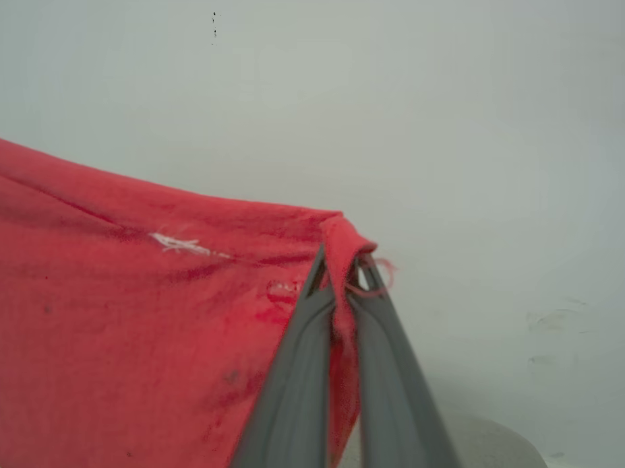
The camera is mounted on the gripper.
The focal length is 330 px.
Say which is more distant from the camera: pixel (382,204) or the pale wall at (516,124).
pixel (382,204)
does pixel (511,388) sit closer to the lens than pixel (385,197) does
no
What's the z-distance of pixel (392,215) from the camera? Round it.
56 cm
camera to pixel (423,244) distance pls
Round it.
57 cm
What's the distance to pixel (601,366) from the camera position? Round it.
57 cm
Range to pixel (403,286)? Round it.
61 cm
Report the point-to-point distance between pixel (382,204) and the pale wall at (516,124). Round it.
23 cm
